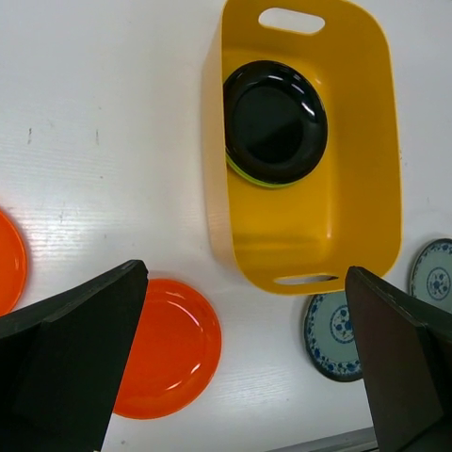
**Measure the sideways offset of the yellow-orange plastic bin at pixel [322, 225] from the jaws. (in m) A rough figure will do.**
right: 0.09 metres

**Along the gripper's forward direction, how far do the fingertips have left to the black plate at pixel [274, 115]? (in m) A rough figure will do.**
about 0.32 metres

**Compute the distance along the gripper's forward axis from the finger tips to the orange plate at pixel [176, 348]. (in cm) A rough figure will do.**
about 8 centimetres

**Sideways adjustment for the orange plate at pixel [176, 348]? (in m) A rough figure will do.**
left: 0.09 metres

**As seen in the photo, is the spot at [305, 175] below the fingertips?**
no

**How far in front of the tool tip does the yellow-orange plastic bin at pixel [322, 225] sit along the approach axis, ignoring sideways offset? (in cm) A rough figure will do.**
about 25 centimetres

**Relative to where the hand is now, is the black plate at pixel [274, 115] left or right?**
right

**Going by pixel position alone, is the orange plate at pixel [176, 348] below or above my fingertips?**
below

